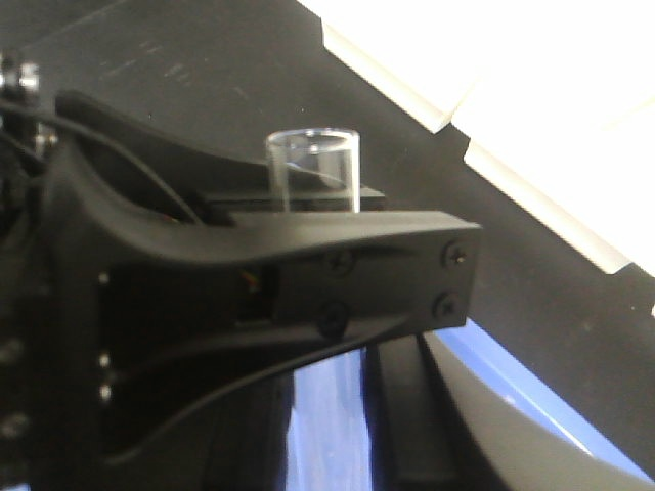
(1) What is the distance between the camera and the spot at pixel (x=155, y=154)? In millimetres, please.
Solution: Approx. 115 mm.
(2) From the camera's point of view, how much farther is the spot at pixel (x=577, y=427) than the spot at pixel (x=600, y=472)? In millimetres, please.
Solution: Approx. 222 mm.
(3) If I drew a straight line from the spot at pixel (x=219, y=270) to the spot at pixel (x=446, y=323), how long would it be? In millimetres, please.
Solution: Approx. 44 mm.
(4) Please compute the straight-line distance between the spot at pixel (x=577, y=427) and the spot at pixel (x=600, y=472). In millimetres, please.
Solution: Approx. 258 mm.
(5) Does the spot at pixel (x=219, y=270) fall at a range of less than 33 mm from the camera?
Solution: No.
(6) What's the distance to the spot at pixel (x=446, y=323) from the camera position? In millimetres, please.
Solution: Approx. 93 mm.
